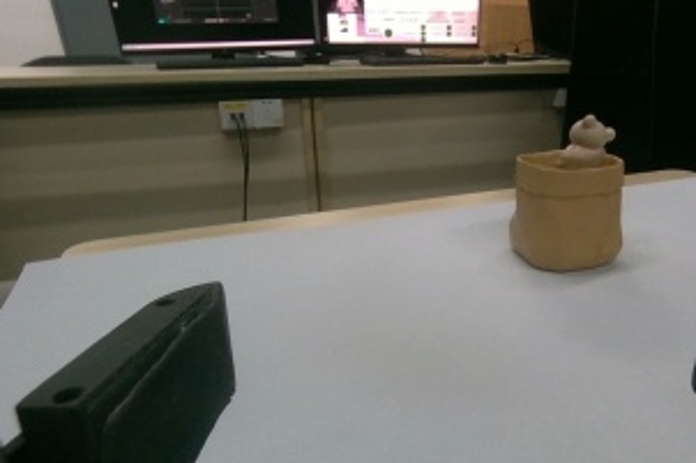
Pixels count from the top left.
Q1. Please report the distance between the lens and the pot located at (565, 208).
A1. I'd say 0.354 m.

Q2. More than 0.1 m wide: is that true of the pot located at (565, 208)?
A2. no

